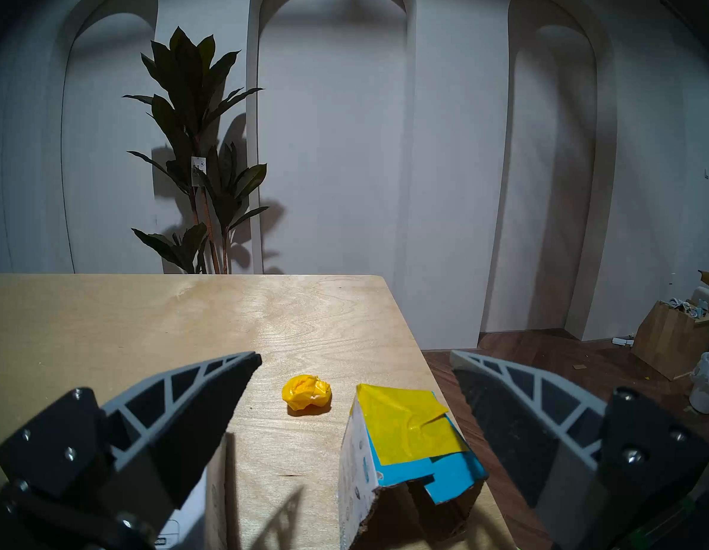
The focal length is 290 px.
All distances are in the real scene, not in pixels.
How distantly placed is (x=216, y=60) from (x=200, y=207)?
0.70 meters

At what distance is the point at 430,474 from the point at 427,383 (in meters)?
0.15

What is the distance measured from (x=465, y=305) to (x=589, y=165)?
4.145 ft

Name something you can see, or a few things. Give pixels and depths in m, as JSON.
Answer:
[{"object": "ball", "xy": [308, 394], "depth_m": 0.203}, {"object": "box", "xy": [405, 434], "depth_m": 0.118}, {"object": "carton", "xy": [190, 513], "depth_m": 0.093}]

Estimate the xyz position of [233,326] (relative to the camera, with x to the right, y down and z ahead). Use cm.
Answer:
(-14.4, 6.1, 33.8)

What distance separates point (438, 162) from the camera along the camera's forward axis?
1411mm

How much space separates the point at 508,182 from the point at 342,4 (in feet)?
4.48

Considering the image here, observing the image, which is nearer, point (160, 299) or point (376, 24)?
point (160, 299)

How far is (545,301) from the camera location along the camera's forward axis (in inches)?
73.94

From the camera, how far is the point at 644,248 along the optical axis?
161.7 centimetres

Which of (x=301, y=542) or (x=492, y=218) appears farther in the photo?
(x=492, y=218)

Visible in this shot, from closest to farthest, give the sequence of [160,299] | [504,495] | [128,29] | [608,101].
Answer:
[160,299] < [504,495] < [128,29] < [608,101]

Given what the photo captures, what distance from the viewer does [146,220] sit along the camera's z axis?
1546 millimetres

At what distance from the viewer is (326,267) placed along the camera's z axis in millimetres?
1717

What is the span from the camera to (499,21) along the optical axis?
121.6 cm

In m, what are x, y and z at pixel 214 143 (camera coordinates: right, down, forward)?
(-0.662, -0.620, 1.294)

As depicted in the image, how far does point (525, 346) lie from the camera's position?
171.4cm

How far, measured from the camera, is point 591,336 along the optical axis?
5.792 ft
